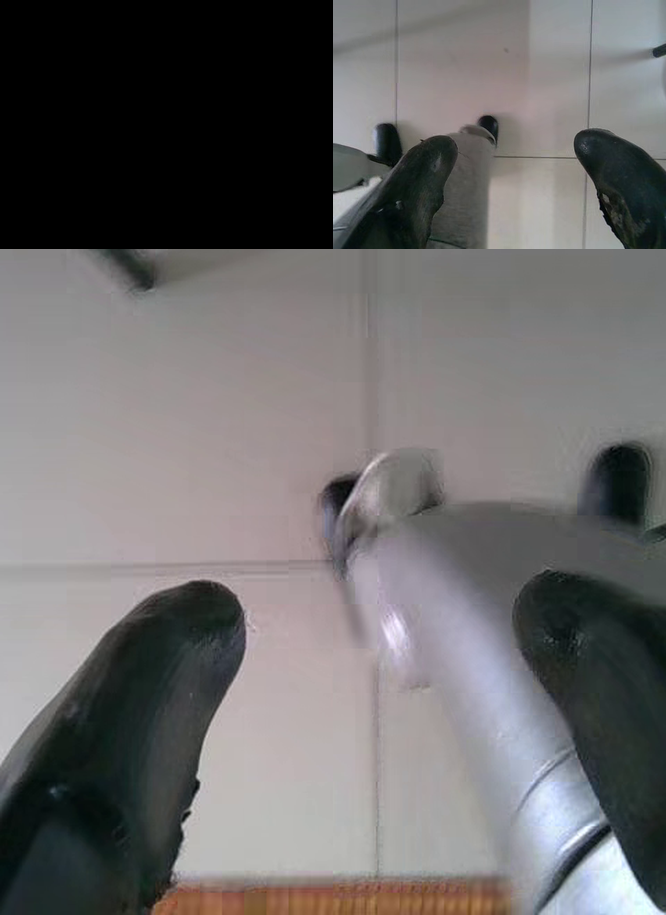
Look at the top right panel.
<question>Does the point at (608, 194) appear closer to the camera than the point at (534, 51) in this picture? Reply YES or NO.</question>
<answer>YES.</answer>
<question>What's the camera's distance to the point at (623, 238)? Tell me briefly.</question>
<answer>6.8 cm or so.</answer>
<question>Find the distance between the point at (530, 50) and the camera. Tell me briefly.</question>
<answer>63.0 cm from the camera.</answer>
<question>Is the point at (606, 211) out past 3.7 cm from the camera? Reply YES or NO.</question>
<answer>YES.</answer>
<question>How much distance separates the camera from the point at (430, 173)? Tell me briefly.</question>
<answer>Looks like 7.4 cm.</answer>
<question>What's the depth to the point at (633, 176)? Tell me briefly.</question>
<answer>Roughly 6.6 cm from the viewpoint.</answer>
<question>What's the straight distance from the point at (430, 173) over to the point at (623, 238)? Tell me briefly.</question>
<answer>~6.7 cm</answer>
